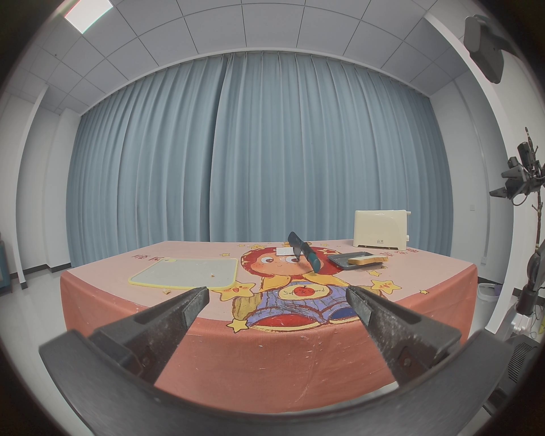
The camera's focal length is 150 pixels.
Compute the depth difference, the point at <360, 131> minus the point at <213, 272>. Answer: around 89.2 centimeters
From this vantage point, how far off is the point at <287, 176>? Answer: around 123.5 centimeters
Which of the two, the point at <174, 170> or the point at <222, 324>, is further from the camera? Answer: the point at <174, 170>
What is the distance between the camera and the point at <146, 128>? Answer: around 118.1 centimeters
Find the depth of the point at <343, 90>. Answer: around 123.3 centimeters
